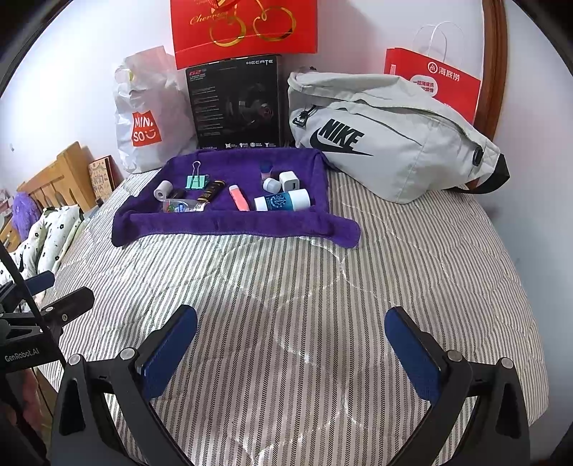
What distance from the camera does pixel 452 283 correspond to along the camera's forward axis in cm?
23.8

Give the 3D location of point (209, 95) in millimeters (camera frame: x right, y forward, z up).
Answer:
(-182, 385, 328)

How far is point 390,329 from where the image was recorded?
0.099 m

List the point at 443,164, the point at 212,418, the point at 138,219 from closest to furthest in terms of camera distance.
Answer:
the point at 212,418 < the point at 443,164 < the point at 138,219

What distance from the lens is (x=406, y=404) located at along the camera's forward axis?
14.7 cm

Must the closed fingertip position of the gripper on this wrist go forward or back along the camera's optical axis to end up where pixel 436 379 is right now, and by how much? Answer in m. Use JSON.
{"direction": "back", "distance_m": 0.074}

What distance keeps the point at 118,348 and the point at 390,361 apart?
308 mm

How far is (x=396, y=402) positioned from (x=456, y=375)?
0.150m

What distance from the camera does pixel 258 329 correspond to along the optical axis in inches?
8.29

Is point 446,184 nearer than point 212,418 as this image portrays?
No

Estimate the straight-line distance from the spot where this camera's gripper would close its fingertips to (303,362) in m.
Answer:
0.095

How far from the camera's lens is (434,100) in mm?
234

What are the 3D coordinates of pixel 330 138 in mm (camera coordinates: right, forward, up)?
(72, 367, 191)

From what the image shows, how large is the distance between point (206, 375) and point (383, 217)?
1.049 feet

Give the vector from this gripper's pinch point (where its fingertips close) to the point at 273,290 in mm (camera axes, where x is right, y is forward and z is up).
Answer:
(-21, 114, -16)

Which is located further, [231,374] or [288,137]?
[288,137]

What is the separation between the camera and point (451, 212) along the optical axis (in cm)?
33.5

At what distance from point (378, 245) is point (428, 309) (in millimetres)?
111

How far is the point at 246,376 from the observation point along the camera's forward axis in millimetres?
177

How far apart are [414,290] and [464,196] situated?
32.2cm

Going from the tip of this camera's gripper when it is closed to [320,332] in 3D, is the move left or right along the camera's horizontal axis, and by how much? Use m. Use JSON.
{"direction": "right", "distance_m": 0.028}

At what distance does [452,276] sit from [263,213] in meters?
0.274

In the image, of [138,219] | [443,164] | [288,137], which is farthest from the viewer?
[288,137]

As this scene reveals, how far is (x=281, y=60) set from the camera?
0.341 m

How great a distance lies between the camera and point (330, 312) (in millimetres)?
223

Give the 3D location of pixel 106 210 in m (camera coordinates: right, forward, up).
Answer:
(-0.429, 0.373, 0.078)

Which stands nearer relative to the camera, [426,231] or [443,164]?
[443,164]
